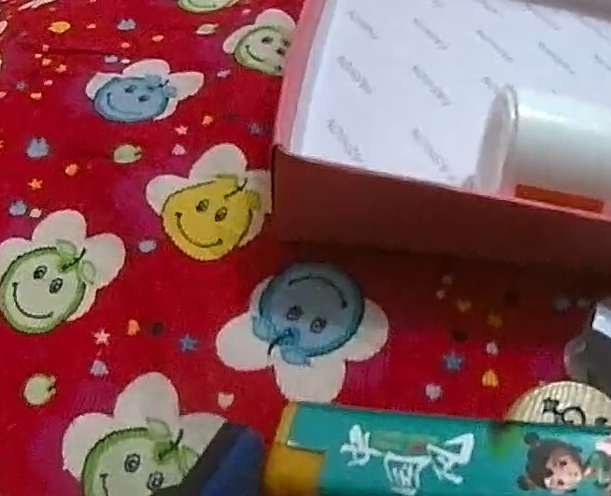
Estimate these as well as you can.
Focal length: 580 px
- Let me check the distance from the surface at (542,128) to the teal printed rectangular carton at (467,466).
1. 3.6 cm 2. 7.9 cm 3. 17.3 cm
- 2
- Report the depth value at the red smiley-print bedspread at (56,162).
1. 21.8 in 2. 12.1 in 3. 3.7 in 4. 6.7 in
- 4
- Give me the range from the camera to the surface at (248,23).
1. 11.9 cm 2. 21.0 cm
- 2
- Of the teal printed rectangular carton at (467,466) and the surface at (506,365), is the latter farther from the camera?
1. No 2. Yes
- 2
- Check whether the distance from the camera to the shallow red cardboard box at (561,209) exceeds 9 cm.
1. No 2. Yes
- 2
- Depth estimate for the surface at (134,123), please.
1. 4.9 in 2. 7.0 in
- 2
